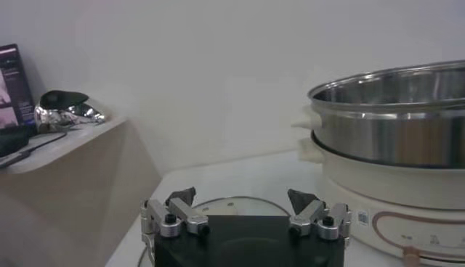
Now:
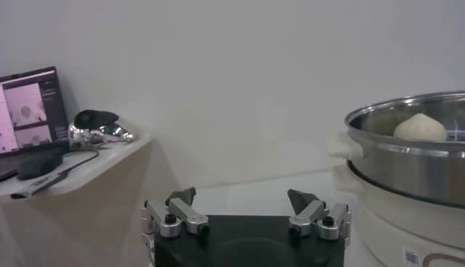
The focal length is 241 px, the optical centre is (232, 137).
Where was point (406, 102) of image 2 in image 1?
[367, 77]
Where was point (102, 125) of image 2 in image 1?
[70, 105]
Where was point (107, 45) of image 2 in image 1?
[73, 21]
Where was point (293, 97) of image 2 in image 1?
[267, 76]
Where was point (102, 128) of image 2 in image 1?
[71, 108]
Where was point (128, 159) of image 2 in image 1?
[102, 141]
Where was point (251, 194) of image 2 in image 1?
[226, 173]
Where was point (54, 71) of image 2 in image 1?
[16, 49]
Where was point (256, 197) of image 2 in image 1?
[231, 175]
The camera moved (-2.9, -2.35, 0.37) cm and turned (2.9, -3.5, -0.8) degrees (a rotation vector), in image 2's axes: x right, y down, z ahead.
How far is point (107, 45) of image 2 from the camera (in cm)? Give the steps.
In image 1: (73, 21)
Lens distortion: small
Corrected for the turn = (73, 21) rotated by (-2.9, 3.5, 0.8) degrees = (98, 38)
Parallax in x = 98 - 107 = -9 px, too small to triangulate
Depth by eye ≈ 70.0 cm
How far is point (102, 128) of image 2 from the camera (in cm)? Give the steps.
In image 1: (71, 108)
Lens distortion: small
Corrected for the turn = (71, 108) rotated by (-2.9, 3.5, 0.8) degrees = (93, 119)
Parallax in x = 93 - 102 = -9 px, too small to triangulate
Depth by eye ≈ 66.4 cm
